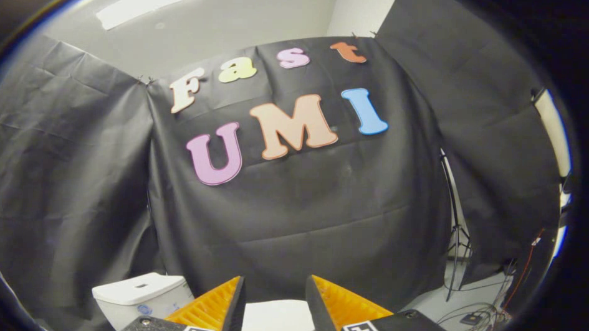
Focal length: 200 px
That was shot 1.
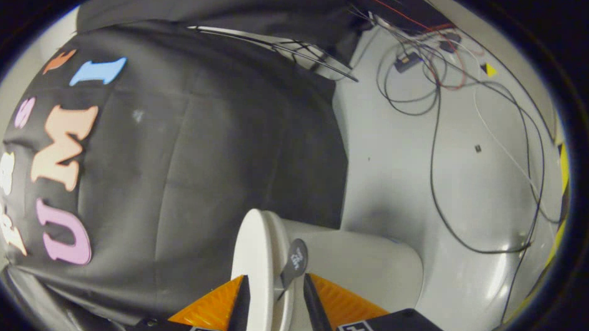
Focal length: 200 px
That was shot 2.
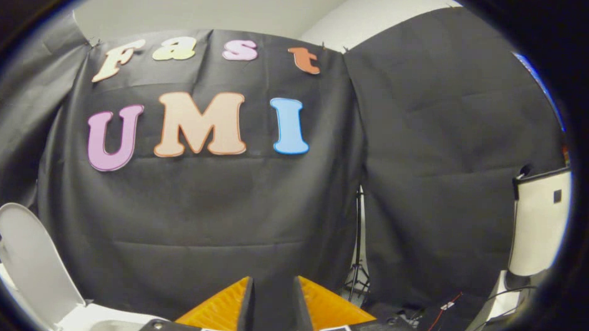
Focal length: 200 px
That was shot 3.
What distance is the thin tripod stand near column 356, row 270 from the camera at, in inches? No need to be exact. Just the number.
39
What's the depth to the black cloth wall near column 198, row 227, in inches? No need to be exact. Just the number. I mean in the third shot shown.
24
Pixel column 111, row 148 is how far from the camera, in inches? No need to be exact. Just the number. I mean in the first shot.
27
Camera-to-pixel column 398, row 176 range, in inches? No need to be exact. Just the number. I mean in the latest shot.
34
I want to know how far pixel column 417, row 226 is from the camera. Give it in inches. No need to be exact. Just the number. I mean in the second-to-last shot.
14
